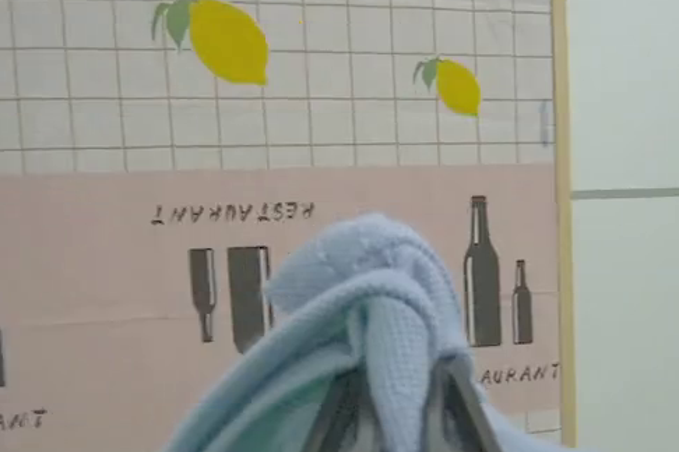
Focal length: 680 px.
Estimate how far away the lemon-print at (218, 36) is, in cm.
68.6
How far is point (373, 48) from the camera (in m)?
0.752
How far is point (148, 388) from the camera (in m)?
0.757
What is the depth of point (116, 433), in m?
0.756
